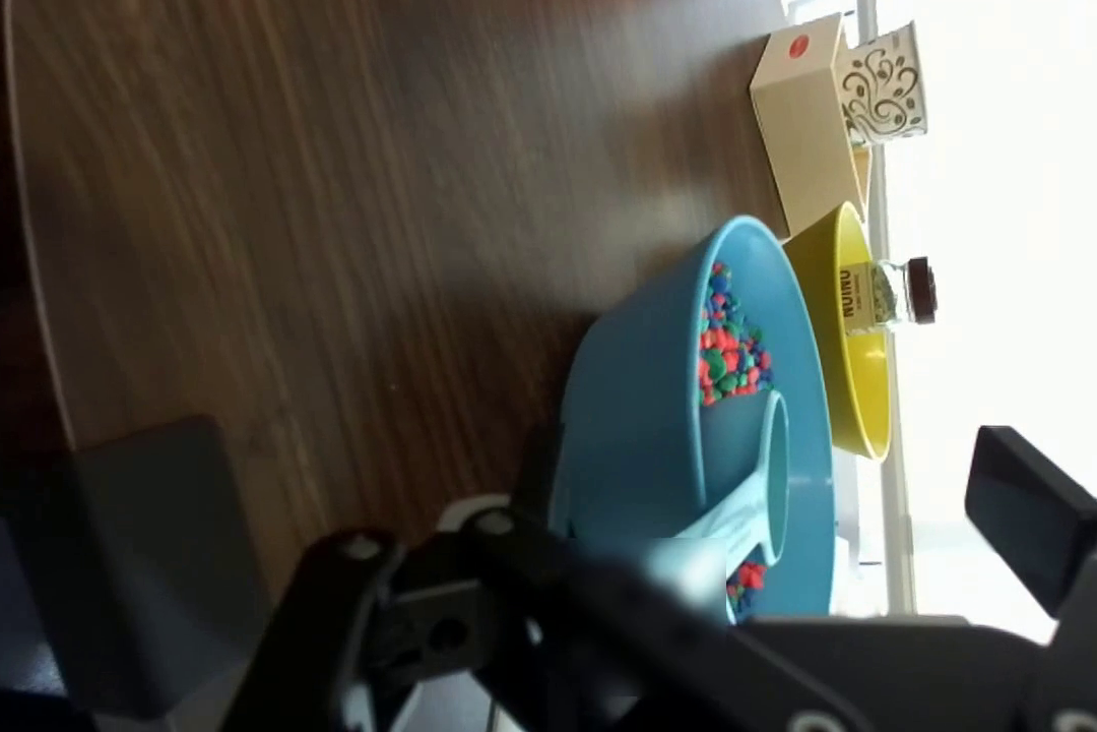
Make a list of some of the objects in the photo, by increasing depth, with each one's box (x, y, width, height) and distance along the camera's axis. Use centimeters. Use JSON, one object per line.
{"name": "light blue scoop", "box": [648, 391, 140, 212], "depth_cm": 21.8}
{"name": "blue bowl", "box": [550, 217, 286, 398], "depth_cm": 22.3}
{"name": "yellow bowl", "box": [784, 203, 106, 258], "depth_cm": 42.4}
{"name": "glass spice jar", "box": [839, 257, 98, 77], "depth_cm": 46.2}
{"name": "white patterned cup", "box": [836, 22, 91, 122], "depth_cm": 53.3}
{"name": "beige cardboard box", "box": [750, 15, 119, 220], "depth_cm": 57.7}

